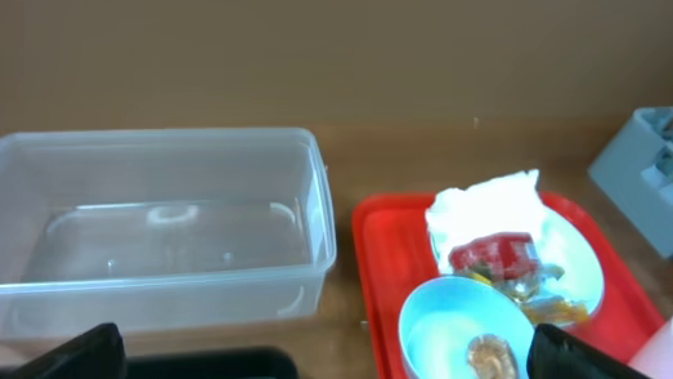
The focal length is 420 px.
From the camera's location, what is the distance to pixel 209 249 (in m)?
0.45

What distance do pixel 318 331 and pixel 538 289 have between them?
21.0 cm

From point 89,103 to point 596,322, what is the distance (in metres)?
0.66

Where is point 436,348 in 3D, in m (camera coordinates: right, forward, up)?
(0.093, 0.387, -0.148)

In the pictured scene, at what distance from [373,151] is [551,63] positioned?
0.999ft

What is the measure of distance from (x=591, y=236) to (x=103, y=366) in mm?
547

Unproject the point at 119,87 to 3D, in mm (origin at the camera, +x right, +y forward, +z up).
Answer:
(-287, 546, 135)

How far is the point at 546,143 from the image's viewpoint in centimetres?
64.7

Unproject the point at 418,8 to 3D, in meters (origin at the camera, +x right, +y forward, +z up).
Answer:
(0.105, 0.539, 0.231)

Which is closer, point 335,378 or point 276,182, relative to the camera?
point 335,378

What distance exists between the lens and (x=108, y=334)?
0.287ft

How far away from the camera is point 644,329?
0.42 m

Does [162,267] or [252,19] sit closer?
[162,267]

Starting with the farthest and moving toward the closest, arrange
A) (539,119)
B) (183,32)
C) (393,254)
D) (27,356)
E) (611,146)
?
1. (539,119)
2. (611,146)
3. (183,32)
4. (393,254)
5. (27,356)

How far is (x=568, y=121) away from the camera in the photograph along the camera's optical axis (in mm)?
699

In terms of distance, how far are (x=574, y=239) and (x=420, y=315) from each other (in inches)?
8.81

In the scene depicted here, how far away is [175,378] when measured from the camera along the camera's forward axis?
33.8cm

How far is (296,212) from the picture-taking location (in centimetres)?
49.4

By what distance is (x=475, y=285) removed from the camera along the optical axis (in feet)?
1.27

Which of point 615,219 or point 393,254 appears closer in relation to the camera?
point 393,254

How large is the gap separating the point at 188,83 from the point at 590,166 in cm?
58.3

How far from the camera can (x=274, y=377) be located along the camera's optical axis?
0.35 meters

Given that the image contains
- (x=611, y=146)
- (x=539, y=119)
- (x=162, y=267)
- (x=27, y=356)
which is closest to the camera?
(x=27, y=356)
